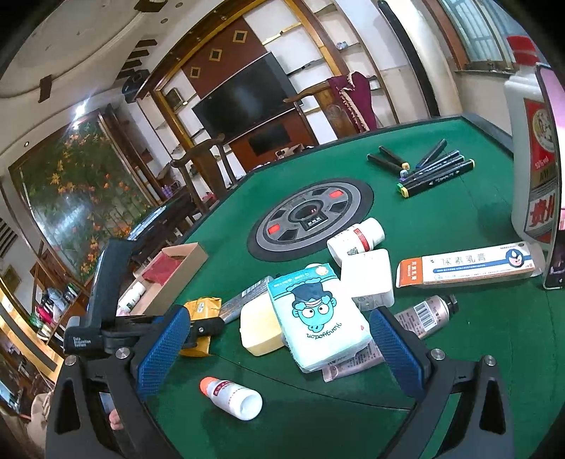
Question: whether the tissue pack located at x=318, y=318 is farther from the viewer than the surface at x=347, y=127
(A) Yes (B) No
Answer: B

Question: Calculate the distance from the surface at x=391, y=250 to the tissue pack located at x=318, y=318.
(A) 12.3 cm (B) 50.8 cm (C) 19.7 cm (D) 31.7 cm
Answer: A

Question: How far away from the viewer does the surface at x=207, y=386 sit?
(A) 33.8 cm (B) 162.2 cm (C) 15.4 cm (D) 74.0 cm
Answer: C

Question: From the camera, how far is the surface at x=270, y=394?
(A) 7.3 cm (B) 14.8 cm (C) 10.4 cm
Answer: B

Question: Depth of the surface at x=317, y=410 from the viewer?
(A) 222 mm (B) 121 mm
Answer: B

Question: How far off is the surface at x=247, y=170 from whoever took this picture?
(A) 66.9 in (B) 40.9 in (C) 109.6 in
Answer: C

